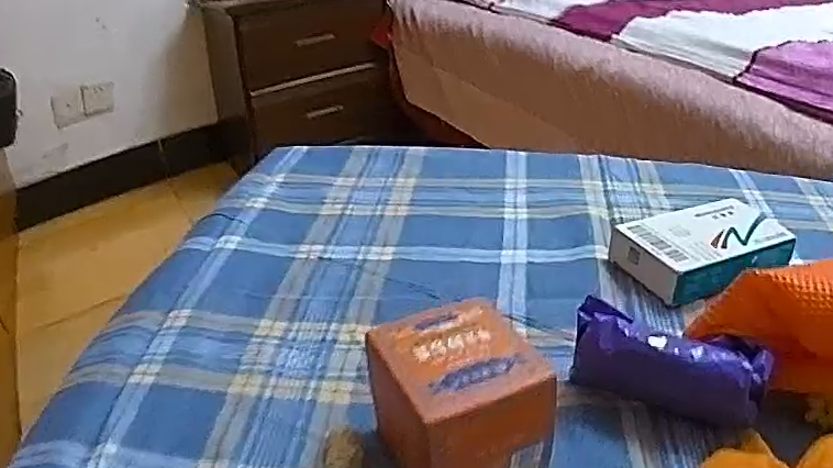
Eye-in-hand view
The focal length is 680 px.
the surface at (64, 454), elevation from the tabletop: 0.0cm.
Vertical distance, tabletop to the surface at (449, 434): 3.7cm.
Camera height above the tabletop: 17.5cm.
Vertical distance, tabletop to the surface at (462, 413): 4.2cm.
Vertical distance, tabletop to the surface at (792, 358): 3.0cm.
